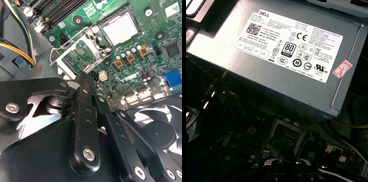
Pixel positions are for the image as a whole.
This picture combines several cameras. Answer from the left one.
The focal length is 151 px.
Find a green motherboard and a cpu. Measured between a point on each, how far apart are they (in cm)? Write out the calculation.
Green motherboard: pixel (149, 57), depth ≈ 21.3 cm
Cpu: pixel (120, 30), depth ≈ 18.3 cm
Offset in the image plane ≈ 5.8 cm
Depth offset = 21.3 - 18.3 = 3.0 cm
Total distance = sqrt(offset in the image plane^2 + depth offset^2) = sqrt(5.8^2 + 3.0^2) = 6.5 cm
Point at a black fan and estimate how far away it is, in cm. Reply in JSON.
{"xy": [168, 121], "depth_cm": 18.2}
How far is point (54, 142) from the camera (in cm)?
6.6
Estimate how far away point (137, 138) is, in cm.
9.2
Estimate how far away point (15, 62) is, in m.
0.252
